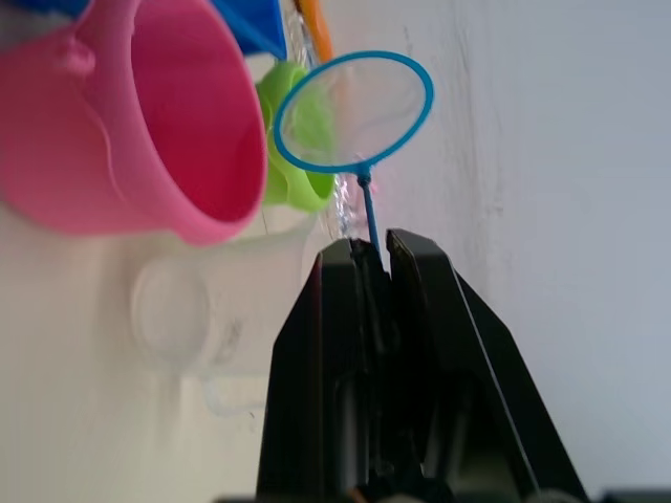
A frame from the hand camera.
From the lens, the spot at pixel (76, 204) is about one hundred fifty-nine millimetres away.
The spot at pixel (15, 179) lies at roughly one hundred fifty-four millimetres from the camera.
The camera sees the spot at pixel (281, 362) at a depth of sixty-three millimetres.
